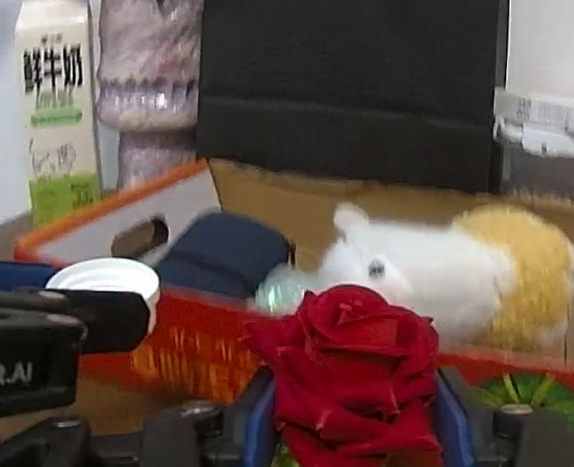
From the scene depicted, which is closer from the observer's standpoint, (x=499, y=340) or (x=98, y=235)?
(x=499, y=340)

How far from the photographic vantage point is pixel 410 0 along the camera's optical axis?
1.402 feet

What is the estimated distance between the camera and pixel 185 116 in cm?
54.7

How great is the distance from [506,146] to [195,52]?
0.933ft

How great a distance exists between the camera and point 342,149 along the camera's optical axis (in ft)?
1.588

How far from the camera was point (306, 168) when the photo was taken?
1.647ft

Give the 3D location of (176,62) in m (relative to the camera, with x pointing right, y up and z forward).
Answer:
(-0.102, 0.152, 0.533)

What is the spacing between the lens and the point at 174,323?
295mm

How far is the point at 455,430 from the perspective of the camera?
10.7 cm

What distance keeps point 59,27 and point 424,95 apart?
34.1 centimetres

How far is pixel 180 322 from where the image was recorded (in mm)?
294

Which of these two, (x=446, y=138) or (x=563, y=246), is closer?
(x=563, y=246)

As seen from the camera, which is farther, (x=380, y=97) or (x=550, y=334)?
(x=380, y=97)

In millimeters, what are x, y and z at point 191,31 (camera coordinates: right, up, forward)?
(-88, 181, 531)

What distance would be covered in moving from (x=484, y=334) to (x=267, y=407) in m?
0.163

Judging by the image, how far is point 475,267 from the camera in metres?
0.251

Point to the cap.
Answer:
[104, 280]

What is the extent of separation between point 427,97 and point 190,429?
0.394m
